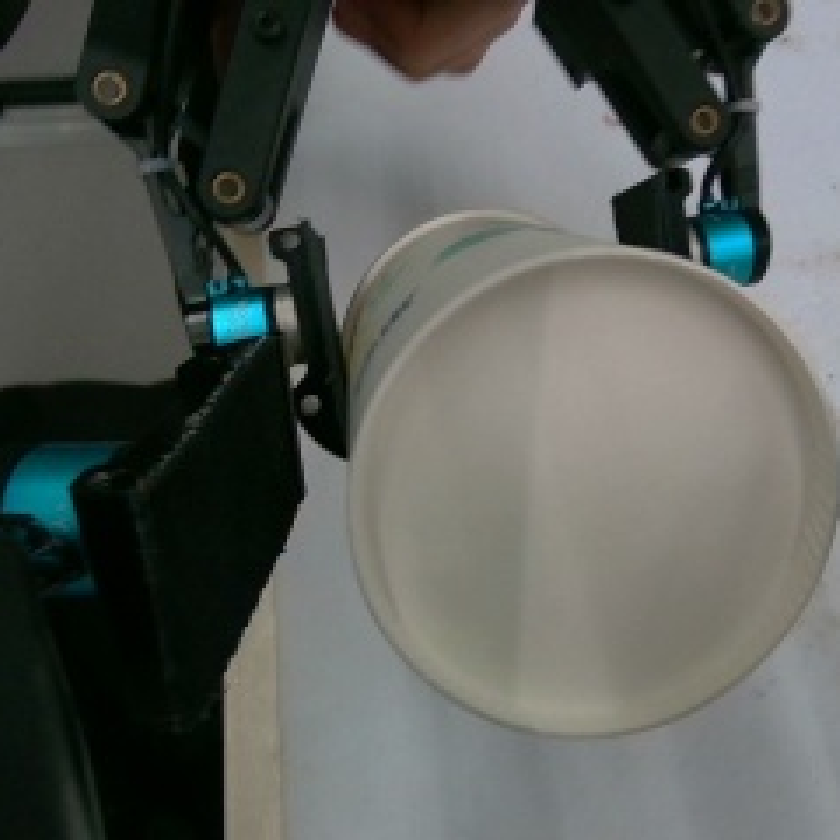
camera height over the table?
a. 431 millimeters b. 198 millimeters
b
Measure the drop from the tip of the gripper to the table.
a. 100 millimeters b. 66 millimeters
a
